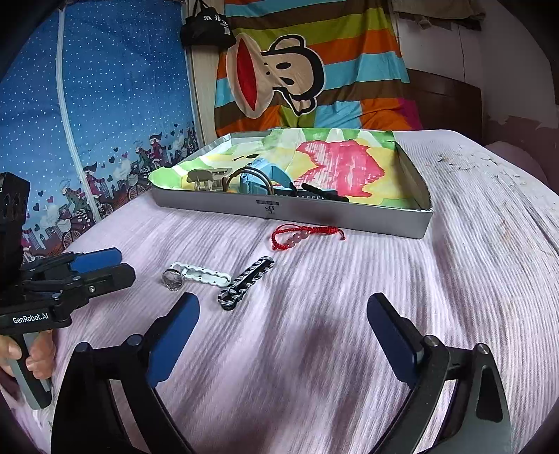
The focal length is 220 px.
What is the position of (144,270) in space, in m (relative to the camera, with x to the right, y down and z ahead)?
(-0.131, 0.034, 0.175)

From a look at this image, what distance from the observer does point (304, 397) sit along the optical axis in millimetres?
97

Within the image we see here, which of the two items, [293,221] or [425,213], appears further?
[293,221]

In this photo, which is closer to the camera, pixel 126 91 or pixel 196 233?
pixel 196 233

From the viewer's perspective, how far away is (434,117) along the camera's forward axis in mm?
1038

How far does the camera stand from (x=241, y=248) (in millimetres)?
192

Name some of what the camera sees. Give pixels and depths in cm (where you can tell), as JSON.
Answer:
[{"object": "pink bedspread", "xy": [454, 265], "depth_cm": 13.5}, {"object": "black-and-white striped clip", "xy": [244, 285], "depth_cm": 16.0}, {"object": "grey tray", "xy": [349, 218], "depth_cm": 19.0}, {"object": "silver ring", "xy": [172, 279]}, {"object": "red string bracelet", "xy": [305, 234]}, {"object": "white clip", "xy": [205, 274], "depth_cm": 17.2}]

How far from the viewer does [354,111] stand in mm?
1046

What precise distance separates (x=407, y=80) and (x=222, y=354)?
65.24 inches

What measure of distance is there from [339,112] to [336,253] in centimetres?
118.6

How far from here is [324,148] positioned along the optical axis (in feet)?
1.172

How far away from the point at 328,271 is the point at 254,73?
4.727 feet

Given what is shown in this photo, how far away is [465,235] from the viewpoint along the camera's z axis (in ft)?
0.515

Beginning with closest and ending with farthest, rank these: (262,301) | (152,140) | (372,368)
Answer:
1. (372,368)
2. (262,301)
3. (152,140)

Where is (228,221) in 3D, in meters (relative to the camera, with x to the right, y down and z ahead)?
(-0.056, -0.015, 0.225)

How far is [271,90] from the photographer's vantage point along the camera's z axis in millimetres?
1112

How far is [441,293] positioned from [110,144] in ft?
3.375

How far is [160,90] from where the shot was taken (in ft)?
2.458
